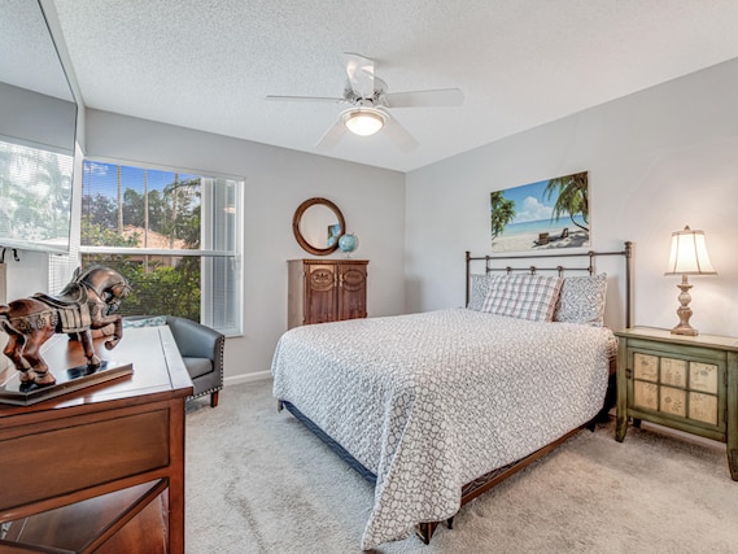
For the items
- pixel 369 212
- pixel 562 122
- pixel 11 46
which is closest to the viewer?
pixel 11 46

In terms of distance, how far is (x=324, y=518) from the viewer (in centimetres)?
176

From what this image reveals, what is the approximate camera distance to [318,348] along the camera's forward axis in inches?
92.2

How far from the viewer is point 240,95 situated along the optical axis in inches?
114

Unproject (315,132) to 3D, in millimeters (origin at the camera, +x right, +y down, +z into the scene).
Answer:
(-549, -1509, 3689)

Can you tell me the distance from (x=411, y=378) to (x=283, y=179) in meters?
3.23

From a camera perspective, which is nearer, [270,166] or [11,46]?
[11,46]

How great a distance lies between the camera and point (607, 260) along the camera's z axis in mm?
2996

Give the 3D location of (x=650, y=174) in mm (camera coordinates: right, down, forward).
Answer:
(2266, -823, 2736)

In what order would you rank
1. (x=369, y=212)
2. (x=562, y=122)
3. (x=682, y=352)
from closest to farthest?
(x=682, y=352), (x=562, y=122), (x=369, y=212)

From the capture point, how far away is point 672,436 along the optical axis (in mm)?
2531

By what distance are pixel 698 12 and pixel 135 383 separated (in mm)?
3196

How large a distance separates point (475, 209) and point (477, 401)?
113 inches

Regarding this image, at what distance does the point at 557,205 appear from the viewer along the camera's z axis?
131 inches

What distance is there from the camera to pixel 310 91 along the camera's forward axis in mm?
2784

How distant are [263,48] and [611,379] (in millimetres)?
3483

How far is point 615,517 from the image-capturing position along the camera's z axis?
170cm

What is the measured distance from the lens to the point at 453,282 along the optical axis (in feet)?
14.5

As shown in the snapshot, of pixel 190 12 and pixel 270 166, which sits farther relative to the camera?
pixel 270 166

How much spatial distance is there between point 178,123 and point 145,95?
59cm

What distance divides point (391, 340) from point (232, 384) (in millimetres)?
2342

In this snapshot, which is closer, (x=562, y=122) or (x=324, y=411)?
(x=324, y=411)

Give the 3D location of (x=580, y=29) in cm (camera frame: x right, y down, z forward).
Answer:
(125, -146, 202)
